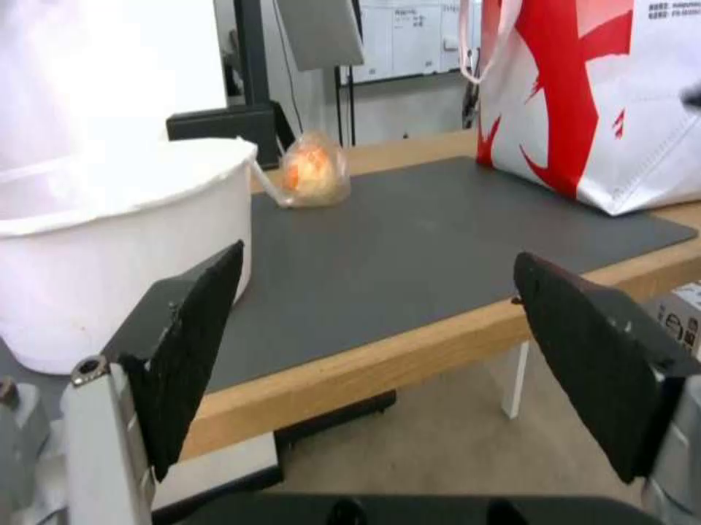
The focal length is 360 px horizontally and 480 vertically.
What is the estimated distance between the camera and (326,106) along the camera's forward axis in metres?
3.06

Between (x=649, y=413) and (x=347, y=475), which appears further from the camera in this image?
(x=347, y=475)

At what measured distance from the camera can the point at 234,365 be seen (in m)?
0.25

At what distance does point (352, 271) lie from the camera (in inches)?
13.69

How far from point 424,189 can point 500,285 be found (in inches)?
9.78

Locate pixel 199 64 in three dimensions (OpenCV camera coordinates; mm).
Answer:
(-318, -317, 751)

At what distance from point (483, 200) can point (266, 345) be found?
34.0 cm

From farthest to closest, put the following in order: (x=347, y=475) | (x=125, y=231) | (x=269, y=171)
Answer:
(x=347, y=475) > (x=269, y=171) > (x=125, y=231)

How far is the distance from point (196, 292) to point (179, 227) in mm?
154

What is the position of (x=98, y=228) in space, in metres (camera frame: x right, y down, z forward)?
(-0.146, -0.015, 0.205)

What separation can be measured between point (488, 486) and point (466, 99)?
206.4 centimetres

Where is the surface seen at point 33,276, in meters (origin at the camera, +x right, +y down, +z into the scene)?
(-0.185, 0.006, 0.206)

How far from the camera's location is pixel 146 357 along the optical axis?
3.03 inches

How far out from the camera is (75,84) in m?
0.70

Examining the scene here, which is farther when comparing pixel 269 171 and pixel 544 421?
pixel 544 421

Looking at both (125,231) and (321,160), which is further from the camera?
(321,160)

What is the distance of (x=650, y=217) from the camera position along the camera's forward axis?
0.39 meters

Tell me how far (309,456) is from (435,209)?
0.93 meters

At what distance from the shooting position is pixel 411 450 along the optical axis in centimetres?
116.3

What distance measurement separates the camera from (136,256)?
0.22 metres

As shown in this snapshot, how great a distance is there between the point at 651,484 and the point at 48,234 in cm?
26.7

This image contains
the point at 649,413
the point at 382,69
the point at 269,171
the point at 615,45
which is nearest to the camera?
the point at 649,413

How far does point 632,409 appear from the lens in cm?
7.7
